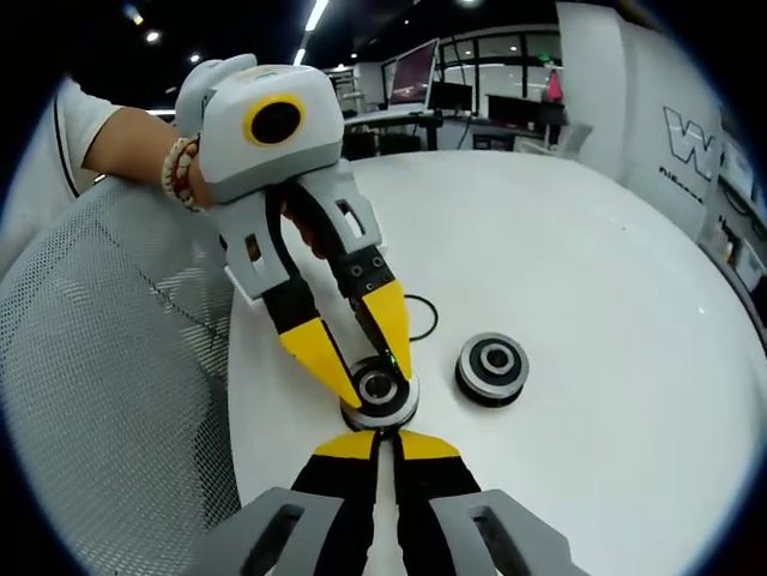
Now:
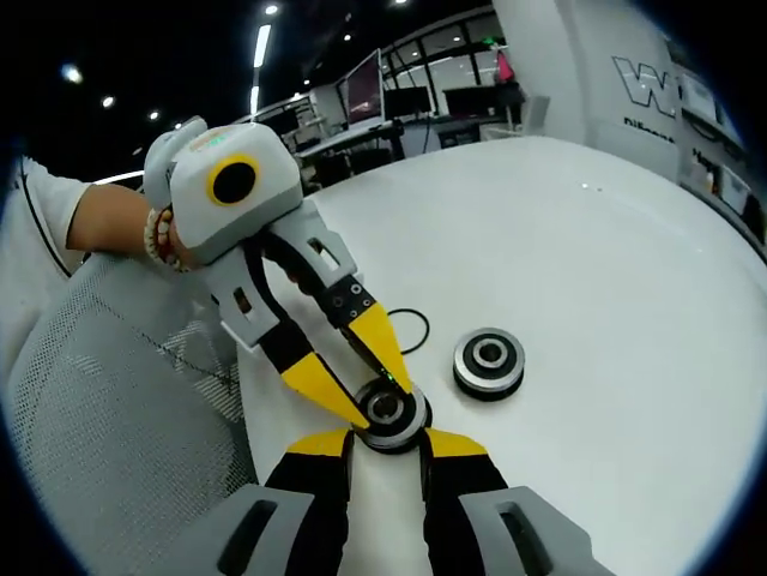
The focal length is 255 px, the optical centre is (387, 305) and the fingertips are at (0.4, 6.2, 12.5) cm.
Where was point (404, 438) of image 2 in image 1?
[391, 423]
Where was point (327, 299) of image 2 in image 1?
[345, 266]
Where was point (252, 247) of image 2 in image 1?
[274, 197]
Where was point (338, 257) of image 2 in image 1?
[365, 225]
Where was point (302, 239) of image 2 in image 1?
[331, 198]
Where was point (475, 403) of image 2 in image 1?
[470, 405]
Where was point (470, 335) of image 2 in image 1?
[480, 336]
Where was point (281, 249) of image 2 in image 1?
[305, 204]
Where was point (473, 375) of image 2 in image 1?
[477, 376]
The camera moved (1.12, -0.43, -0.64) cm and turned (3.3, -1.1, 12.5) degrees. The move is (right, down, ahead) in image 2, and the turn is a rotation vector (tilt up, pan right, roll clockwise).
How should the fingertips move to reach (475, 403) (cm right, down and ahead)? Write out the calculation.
Match in image 1: (470, 405)
Lens distortion: too large to triangulate
Estimated depth ≈ 13.5 cm
Right of the camera ≈ 5.1 cm
Down from the camera ≈ 5.7 cm
Offset = (right, down, depth) − fingertips = (5.1, 5.7, 13.5) − (0.4, 6.2, 12.5) = (4.7, -0.5, 1.0) cm
Between the fingers? maybe
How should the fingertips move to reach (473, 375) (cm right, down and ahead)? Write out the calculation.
Match in image 1: (477, 376)
Lens distortion: small
With the camera's turn undone = (477, 376) rotated by (-3.3, 1.1, -12.5) degrees = (499, 370)
Shift in x = 499 − 473 = 26 px
Pixels from centre = 499 − 387 = 112 px
Depth = (focal length × move right − pixels from centre × move ahead) / shift = (255 × 1.12 − 112 × (-0.64)) / 26 = (285.6 − (-71.68)) / 26 = 357.28 / 26 = 13.7 cm
Right of the camera ≈ 5.0 cm
Down from the camera ≈ 4.0 cm
Offset = (right, down, depth) − fingertips = (5.0, 4.0, 13.7) − (0.4, 6.2, 12.5) = (4.6, -2.2, 1.2) cm
Between the fingers? no
